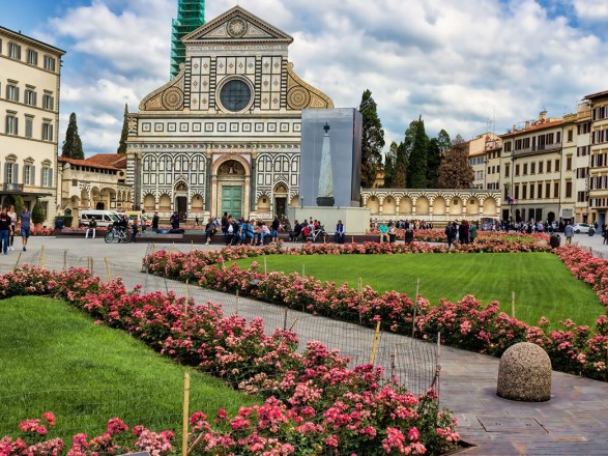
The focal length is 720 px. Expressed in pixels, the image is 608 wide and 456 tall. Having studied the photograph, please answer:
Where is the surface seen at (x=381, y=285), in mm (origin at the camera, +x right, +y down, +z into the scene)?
(1869, 1383, 17262)

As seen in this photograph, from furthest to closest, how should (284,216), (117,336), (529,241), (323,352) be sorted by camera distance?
(284,216) → (529,241) → (117,336) → (323,352)

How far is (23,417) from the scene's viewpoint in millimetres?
6764

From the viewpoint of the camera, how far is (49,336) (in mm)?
10055

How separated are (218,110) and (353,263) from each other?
184ft

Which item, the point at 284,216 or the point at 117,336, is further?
the point at 284,216

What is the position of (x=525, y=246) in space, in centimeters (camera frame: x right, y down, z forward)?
(1007, 82, 3257)

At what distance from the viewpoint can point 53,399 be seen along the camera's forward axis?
7.22 m

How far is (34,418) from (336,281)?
11983mm

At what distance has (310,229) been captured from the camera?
39624 mm

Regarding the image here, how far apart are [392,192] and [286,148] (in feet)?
41.2

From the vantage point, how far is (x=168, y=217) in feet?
250

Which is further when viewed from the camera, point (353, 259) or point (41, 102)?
point (41, 102)

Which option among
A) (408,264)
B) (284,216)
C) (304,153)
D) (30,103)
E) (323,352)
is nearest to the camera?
(323,352)

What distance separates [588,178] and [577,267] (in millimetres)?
60952

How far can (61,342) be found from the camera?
980 centimetres

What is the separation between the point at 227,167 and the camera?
77.6 meters

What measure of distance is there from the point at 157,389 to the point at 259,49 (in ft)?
233

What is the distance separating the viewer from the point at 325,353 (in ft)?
26.8

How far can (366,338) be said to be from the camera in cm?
1229

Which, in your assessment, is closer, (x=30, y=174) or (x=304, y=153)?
(x=304, y=153)

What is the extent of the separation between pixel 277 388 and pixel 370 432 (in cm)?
166

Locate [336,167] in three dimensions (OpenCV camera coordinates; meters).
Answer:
(1.94, -3.66, 43.34)
